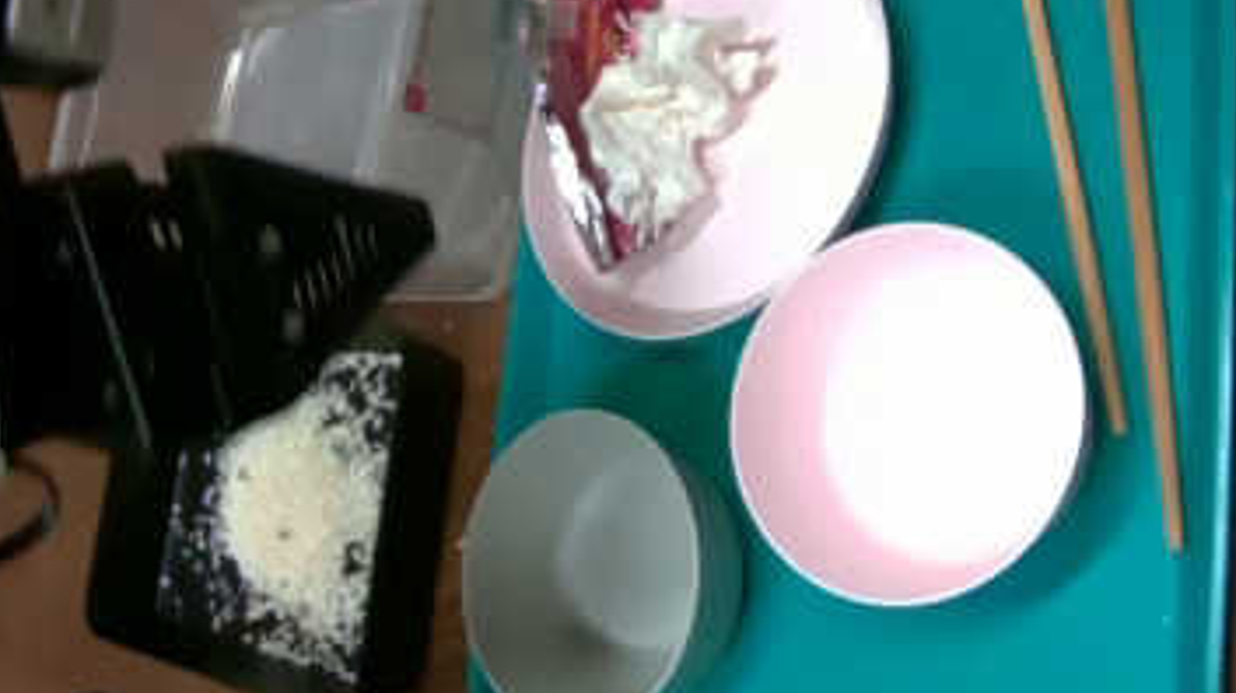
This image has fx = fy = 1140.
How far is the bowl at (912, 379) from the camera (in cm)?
37.4
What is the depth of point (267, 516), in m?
0.63
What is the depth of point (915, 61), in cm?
42.4
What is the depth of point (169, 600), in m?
0.68
